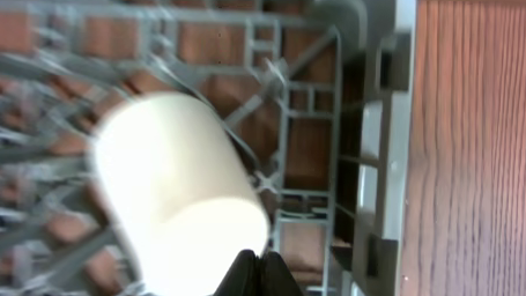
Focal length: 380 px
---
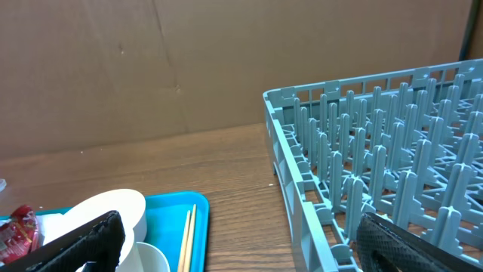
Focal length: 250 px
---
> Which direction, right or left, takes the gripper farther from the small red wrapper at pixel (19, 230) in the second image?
right
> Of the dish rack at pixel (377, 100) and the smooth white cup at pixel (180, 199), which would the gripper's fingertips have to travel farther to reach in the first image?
the dish rack
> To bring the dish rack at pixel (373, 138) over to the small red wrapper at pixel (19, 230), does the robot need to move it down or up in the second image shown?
down
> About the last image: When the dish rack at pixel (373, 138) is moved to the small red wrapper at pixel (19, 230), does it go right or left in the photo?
left
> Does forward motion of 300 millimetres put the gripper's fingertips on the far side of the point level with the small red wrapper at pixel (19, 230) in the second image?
yes
